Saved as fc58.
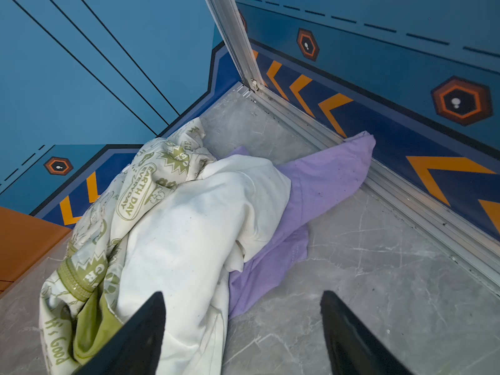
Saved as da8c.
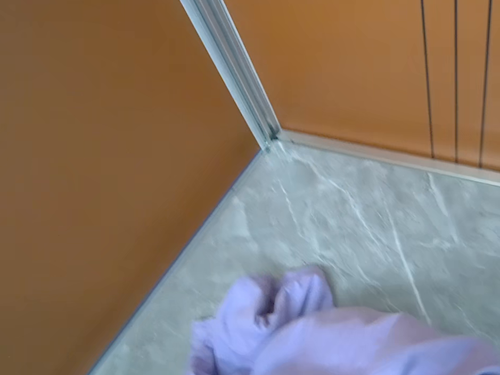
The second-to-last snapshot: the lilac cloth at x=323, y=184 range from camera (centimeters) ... 27
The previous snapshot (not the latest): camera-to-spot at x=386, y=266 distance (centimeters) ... 25
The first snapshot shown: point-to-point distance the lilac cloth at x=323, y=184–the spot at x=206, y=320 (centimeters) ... 21
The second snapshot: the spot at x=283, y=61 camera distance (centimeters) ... 62
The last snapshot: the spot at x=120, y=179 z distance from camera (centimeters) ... 59
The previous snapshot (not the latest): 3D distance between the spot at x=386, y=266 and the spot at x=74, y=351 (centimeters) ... 35
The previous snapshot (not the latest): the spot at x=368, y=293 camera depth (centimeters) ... 24
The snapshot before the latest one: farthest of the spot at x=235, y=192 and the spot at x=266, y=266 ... spot at x=266, y=266
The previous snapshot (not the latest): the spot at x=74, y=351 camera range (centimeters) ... 22
